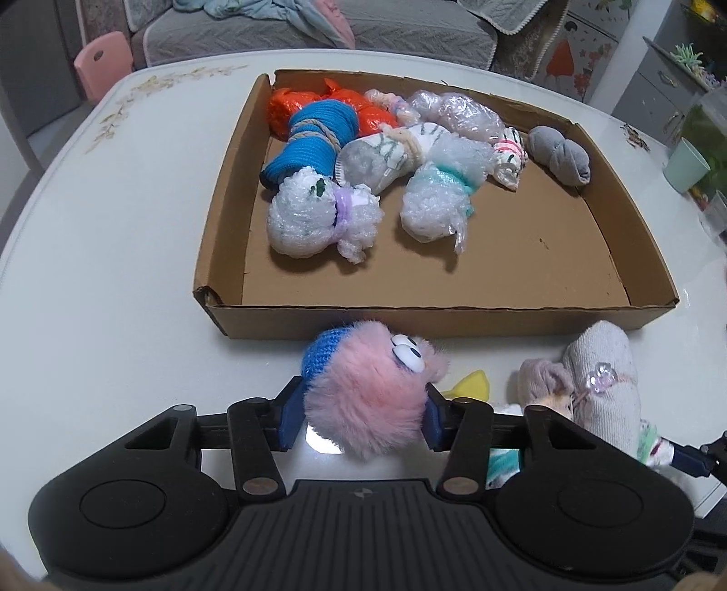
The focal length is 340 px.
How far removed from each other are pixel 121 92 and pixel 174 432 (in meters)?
0.484

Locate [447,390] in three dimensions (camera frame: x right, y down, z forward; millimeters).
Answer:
(46, 46, 178)

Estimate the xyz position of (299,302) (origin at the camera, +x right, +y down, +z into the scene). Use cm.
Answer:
(-3.6, -0.2, 19.1)

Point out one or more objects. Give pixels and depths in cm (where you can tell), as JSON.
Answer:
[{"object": "mint cup", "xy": [685, 165]}, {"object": "white table", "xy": [113, 272], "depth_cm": 18.7}, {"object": "pink furry toy", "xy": [373, 395], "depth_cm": 12.8}, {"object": "cardboard tray", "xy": [435, 323], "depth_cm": 16.9}]

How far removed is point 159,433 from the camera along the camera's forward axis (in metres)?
0.076

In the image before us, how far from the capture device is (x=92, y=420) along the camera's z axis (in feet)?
0.464

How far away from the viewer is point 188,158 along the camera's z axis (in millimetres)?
243

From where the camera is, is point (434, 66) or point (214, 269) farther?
point (434, 66)

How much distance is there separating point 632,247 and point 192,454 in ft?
1.081

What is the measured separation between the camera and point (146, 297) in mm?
182

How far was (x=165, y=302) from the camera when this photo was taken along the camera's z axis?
0.182 metres

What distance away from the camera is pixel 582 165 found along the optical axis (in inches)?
9.90

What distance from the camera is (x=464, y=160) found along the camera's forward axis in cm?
20.4

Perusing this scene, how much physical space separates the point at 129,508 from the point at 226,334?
0.439 ft

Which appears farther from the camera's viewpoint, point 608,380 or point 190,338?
point 190,338

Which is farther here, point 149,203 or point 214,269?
point 149,203

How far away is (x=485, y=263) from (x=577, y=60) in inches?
62.07

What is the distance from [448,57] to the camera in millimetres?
879
